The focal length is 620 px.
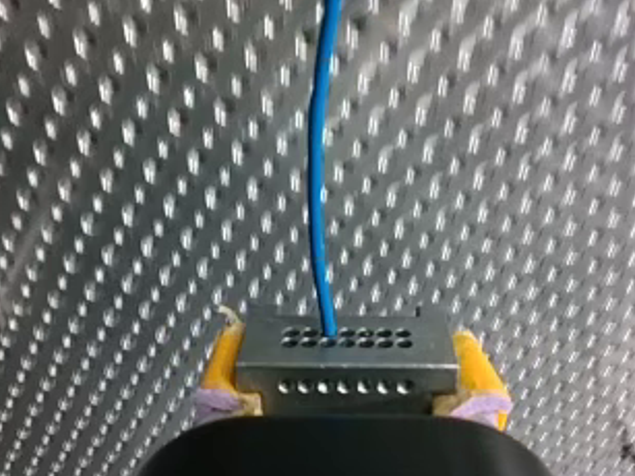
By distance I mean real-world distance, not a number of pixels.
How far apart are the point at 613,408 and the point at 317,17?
0.309 meters

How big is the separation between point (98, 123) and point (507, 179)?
0.584 ft

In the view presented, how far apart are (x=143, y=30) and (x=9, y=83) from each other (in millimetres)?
60

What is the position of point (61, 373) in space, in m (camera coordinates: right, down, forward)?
(-0.146, 0.077, 0.360)

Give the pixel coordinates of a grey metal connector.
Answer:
[344, 342]

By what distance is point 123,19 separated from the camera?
0.236 metres

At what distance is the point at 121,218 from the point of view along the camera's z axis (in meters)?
0.292

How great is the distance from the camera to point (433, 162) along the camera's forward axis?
27.4 cm

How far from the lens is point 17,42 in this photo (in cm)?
24.1

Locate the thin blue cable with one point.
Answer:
(317, 179)

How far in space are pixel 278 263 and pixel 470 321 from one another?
11.2cm

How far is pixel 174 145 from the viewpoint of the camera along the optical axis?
0.880 feet

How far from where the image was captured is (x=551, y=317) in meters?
0.337

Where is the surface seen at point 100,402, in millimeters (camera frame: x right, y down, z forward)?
(-130, 99, 378)

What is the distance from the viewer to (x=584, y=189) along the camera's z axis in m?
0.283

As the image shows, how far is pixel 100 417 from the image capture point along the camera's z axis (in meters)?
0.387

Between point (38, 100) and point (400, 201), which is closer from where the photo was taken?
point (38, 100)

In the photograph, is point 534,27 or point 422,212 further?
point 422,212

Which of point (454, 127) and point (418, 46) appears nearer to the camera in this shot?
point (418, 46)
